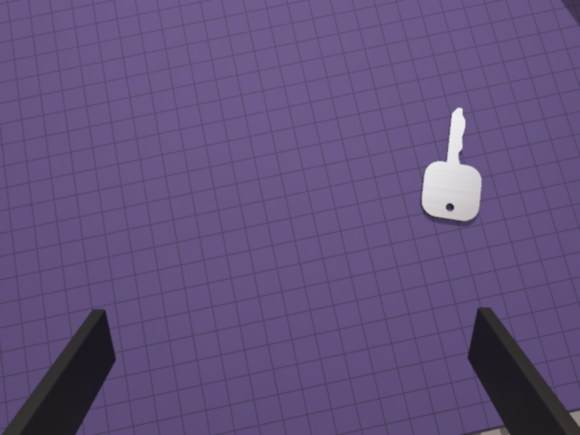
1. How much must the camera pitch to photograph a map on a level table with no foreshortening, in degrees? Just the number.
9
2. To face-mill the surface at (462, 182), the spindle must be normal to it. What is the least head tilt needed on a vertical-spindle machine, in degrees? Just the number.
0
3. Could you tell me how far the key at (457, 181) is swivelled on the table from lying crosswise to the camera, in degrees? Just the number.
81
